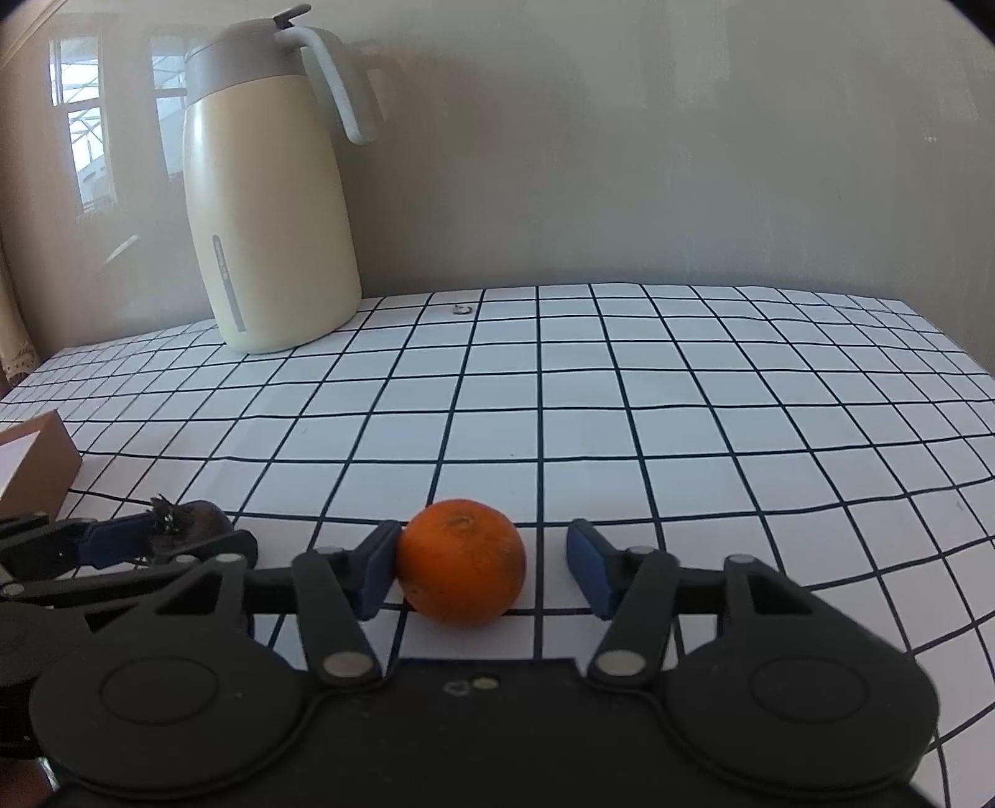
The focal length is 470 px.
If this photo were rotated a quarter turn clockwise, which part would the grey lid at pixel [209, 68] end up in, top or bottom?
Top.
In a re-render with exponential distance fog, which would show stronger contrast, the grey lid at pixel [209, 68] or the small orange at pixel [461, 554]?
The small orange.
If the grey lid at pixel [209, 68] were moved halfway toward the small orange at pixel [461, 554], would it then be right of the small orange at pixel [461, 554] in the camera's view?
No.
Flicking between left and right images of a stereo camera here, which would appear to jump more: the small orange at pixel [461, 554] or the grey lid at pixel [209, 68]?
The small orange.
